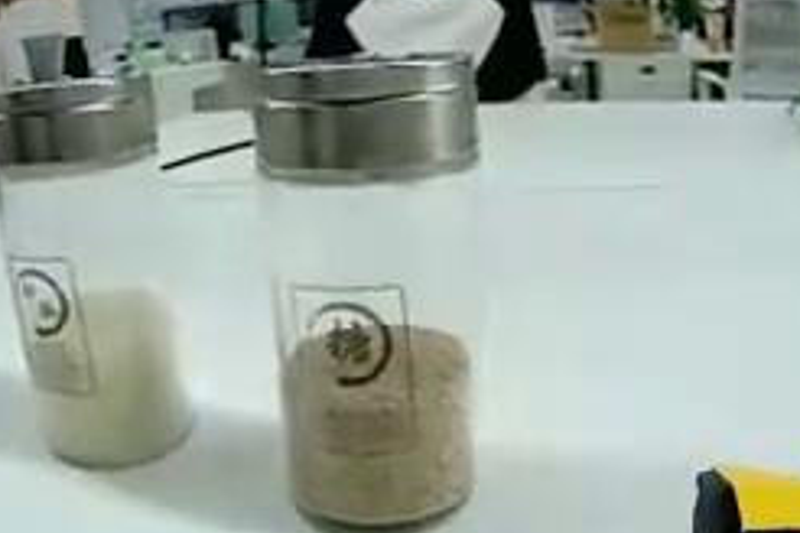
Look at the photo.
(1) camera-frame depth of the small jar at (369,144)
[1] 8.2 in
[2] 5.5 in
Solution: [2] 5.5 in
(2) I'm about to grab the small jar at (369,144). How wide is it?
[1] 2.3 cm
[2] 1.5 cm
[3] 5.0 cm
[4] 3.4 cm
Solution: [3] 5.0 cm
